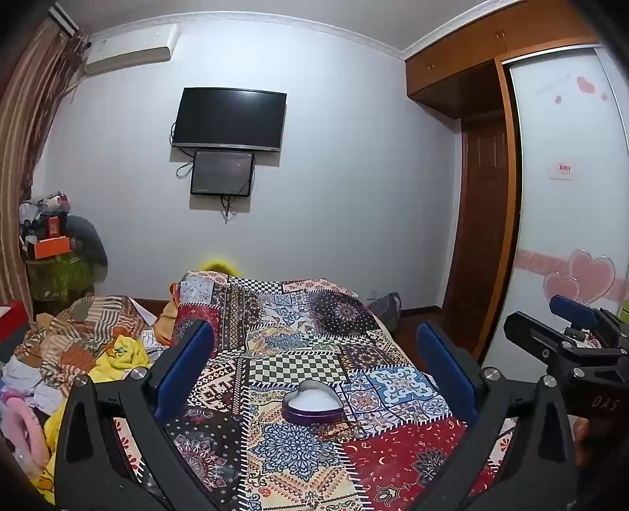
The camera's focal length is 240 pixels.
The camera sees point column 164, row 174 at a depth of 52.3 inches.
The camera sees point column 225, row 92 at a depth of 49.9 inches.
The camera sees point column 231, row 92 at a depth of 50.5 inches.
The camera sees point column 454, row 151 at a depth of 78.2 inches.
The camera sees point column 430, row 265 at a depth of 84.2 inches.
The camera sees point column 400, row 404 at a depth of 14.6 inches.
